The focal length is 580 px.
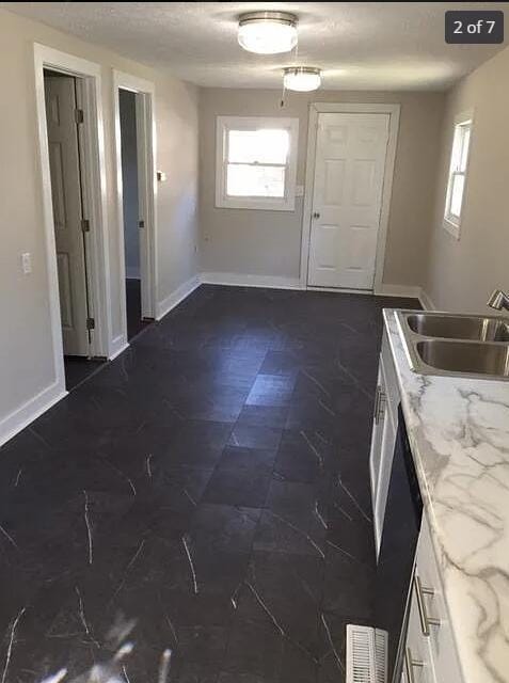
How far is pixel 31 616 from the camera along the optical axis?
6.72 ft

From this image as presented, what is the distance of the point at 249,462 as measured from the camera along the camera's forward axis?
123 inches

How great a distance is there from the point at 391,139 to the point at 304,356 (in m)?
3.12

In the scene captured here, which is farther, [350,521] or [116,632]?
[350,521]

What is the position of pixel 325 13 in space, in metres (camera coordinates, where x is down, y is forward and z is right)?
(-1.65, 2.90, 0.36)

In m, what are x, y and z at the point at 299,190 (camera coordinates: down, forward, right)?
(-1.79, 6.81, 0.53)

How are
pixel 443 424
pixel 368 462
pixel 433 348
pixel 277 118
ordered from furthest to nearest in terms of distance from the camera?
pixel 277 118, pixel 368 462, pixel 433 348, pixel 443 424

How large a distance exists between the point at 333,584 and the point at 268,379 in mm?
2172

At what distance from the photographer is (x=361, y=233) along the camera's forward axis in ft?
22.5

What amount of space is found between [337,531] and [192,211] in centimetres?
495

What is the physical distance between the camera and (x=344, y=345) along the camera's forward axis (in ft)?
16.8

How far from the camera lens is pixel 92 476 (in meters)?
2.94

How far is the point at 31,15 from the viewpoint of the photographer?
3119 millimetres

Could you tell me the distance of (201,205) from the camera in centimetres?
706

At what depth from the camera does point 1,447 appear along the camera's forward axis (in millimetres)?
3199

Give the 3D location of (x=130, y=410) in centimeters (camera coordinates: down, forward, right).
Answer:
(44, 370, -80)

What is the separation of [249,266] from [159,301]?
5.84 ft

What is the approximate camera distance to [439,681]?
3.42 ft

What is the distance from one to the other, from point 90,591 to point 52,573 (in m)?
0.19

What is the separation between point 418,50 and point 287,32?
1242 millimetres

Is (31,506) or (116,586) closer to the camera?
(116,586)

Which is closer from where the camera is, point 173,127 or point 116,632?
point 116,632

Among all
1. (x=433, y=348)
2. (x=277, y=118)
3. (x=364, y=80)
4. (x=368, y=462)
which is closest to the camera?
(x=433, y=348)
